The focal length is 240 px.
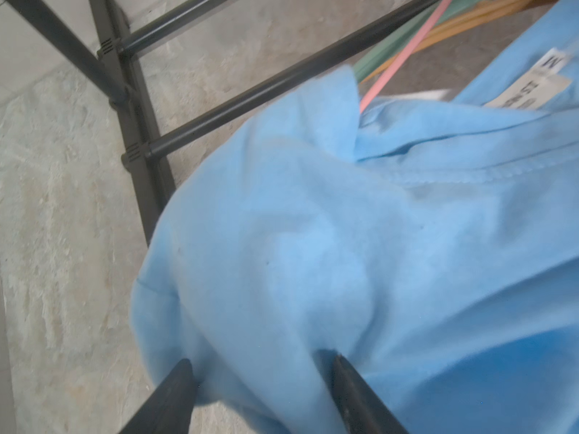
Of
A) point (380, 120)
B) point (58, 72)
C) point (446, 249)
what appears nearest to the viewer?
point (446, 249)

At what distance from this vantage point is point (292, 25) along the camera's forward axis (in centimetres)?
30.9

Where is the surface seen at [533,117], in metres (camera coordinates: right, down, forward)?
(0.114, -0.044, 0.130)

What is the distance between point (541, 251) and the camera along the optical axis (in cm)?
10.2

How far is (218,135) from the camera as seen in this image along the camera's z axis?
0.919 ft

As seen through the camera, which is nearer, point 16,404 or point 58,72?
point 16,404

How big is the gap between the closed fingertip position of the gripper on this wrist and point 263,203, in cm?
5.9

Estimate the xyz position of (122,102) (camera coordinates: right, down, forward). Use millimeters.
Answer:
(-191, -123, 263)

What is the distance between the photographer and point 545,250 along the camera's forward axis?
0.102 metres

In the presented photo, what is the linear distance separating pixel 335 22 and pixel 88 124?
1.106 ft

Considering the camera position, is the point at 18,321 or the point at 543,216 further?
the point at 18,321

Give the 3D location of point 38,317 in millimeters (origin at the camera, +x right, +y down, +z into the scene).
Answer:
(-292, 109, 247)

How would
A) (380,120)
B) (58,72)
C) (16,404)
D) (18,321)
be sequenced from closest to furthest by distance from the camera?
(380,120) → (16,404) → (18,321) → (58,72)

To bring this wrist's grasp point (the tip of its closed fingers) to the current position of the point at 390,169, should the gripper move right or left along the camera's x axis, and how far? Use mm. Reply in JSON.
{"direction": "right", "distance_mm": 56}

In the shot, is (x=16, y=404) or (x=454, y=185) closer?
(x=454, y=185)

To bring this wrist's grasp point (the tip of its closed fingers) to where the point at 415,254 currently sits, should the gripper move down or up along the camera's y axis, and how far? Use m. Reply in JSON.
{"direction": "up", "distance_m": 0.041}

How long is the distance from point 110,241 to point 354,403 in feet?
0.982

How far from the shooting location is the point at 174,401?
6.6cm

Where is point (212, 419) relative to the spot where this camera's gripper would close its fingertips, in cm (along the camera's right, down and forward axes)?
(-6.1, 12.0, 11.7)

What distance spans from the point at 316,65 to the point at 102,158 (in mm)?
278

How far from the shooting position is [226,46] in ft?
1.019

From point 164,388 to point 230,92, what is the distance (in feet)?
0.975

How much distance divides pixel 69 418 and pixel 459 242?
36.5cm

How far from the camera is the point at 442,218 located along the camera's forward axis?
0.101 m

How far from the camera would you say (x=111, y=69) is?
0.273m

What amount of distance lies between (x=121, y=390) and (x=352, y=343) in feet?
0.851

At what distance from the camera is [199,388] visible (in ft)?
0.291
